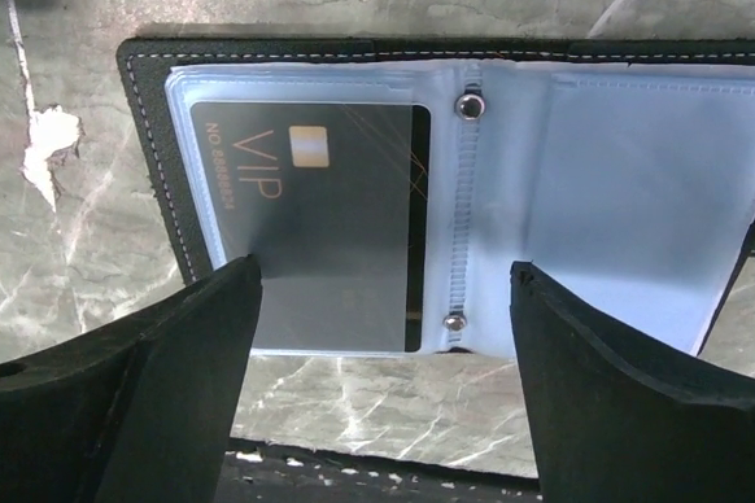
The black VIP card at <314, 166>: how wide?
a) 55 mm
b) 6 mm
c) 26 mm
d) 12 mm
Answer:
a)
